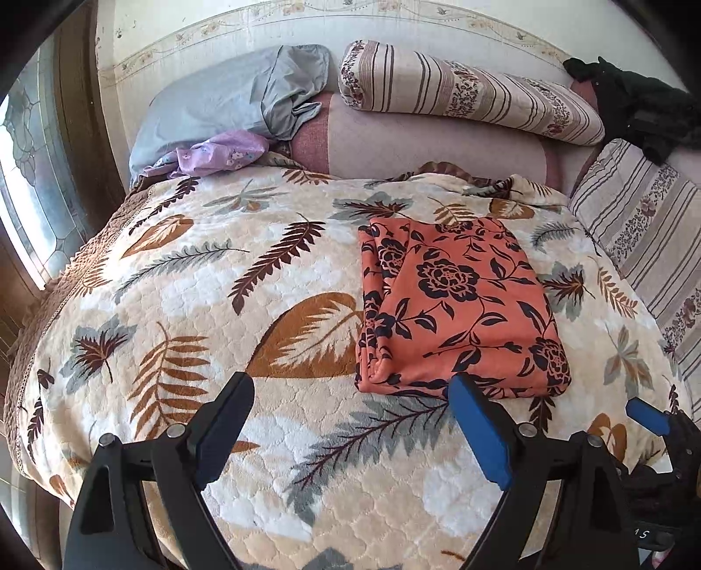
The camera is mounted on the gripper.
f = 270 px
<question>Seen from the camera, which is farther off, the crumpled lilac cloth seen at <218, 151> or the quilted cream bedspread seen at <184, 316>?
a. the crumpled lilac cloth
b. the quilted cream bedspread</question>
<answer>a</answer>
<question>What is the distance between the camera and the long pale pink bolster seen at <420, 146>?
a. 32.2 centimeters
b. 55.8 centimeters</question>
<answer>b</answer>
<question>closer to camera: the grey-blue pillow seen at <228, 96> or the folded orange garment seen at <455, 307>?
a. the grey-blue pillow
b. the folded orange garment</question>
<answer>b</answer>
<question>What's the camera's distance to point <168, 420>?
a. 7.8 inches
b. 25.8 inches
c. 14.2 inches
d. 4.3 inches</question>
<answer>a</answer>
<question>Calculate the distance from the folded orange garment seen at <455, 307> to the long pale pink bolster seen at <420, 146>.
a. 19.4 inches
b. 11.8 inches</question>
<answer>a</answer>
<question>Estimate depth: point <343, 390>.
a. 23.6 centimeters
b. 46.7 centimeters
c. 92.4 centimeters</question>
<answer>a</answer>
